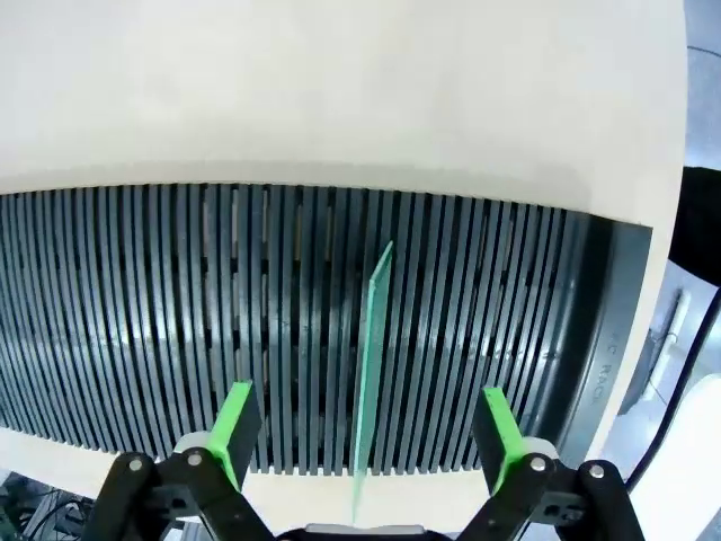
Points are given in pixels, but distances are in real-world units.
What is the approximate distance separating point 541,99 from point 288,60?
0.145m

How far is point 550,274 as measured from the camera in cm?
21.1

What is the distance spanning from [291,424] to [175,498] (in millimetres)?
141

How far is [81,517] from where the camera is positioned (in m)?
1.044

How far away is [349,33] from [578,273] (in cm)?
18.5

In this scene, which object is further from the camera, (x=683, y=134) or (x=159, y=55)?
(x=683, y=134)

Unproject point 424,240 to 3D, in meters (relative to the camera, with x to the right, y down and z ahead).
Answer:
(0.033, -0.021, 0.203)

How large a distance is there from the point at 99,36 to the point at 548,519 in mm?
305

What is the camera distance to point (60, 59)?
0.557ft

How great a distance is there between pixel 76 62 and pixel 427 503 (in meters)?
0.395

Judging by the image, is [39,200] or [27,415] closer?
[39,200]

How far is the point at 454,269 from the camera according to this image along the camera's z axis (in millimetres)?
206

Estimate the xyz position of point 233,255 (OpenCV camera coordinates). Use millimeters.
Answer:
(-65, -13, 200)

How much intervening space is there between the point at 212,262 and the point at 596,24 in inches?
10.85

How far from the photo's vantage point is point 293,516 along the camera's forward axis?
27.6 centimetres

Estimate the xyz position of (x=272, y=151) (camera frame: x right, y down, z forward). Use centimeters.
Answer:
(-4.6, -6.9, 20.2)

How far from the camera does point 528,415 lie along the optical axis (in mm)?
236

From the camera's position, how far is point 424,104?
20.1 cm

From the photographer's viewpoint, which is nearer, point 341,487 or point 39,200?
point 39,200

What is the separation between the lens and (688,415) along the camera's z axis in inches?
12.06

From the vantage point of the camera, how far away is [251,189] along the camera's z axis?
0.190 meters
